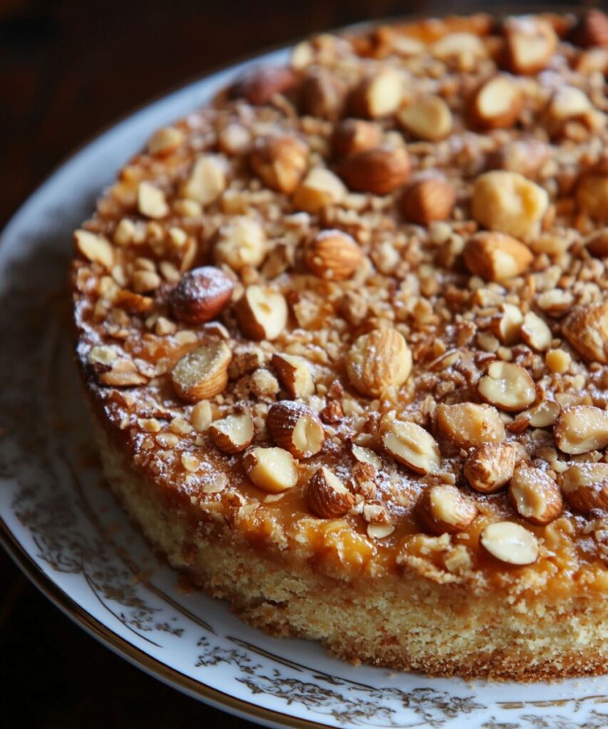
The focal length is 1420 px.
the whole almond at pixel column 375, row 170 tip-to-tip length: 0.017 m.
the nut piece at pixel column 509, row 203 to the whole almond at pixel column 375, row 170 dist: 0.032 m.
the blanched almond at pixel column 378, row 362 breadth: 0.014 m.
the nut piece at pixel column 509, row 203 grip opening: 0.014 m.
